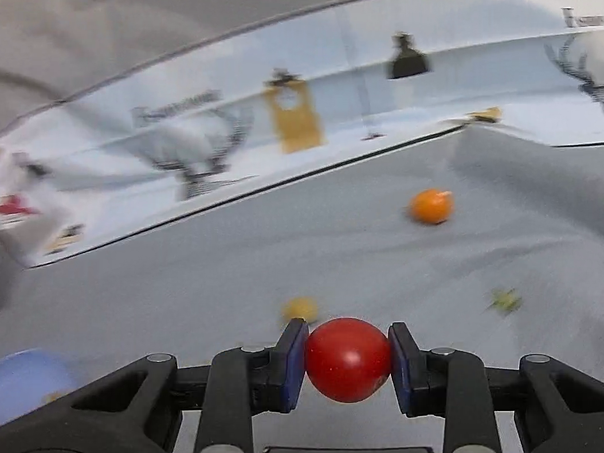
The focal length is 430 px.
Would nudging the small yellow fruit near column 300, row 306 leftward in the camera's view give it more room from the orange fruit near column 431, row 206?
yes
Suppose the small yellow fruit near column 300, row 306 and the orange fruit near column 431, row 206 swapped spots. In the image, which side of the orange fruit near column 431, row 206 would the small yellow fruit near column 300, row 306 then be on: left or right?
right
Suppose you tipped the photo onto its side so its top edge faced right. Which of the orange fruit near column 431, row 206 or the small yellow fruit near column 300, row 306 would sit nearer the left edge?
the small yellow fruit
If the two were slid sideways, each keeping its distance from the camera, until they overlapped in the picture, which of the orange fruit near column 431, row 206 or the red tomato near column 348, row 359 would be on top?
the red tomato
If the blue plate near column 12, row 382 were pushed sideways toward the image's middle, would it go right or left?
right
